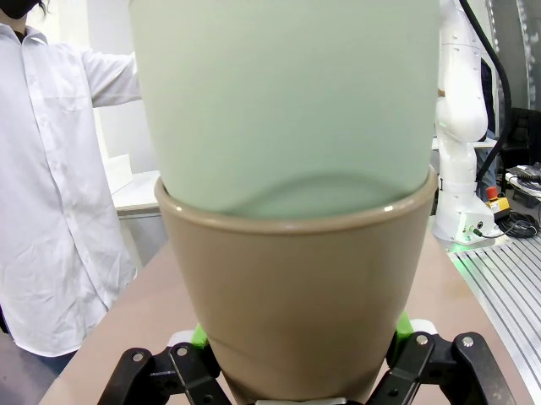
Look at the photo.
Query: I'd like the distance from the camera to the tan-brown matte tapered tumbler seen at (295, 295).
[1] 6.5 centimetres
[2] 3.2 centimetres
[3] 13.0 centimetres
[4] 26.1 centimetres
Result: 1
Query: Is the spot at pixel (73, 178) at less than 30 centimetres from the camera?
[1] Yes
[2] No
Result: 2
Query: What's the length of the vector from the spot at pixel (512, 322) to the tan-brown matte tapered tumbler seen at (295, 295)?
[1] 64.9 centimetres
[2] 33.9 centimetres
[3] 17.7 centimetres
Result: 1
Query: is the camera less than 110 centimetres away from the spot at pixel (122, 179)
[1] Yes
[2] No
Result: 2
